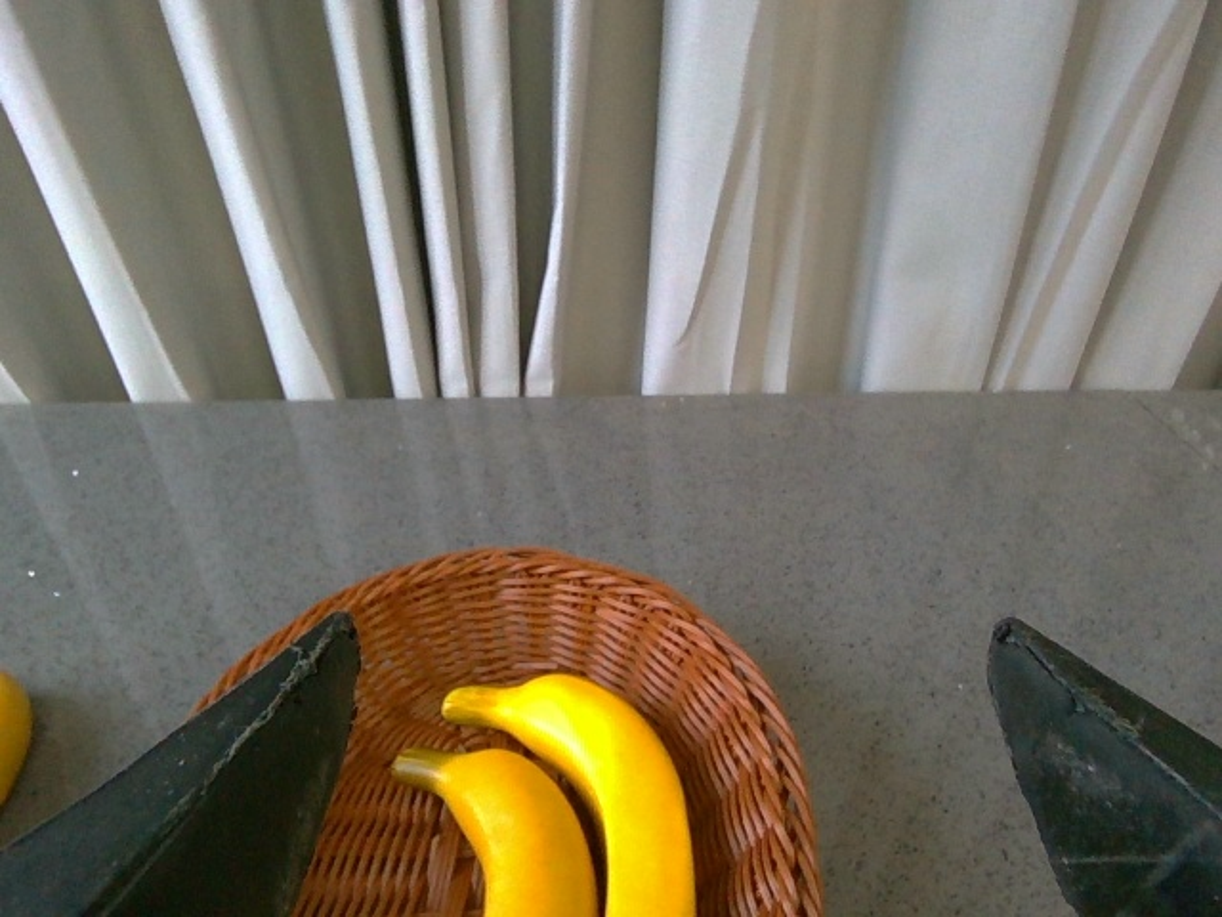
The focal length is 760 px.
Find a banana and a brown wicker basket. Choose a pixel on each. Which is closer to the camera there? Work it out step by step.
Banana: pixel (516, 816), depth ≈ 27.8 cm
Brown wicker basket: pixel (447, 621), depth ≈ 37.0 cm
Depths: 27.8 < 37.0
Answer: banana
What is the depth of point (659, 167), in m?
0.55
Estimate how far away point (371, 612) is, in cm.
35.4
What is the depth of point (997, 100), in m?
0.50
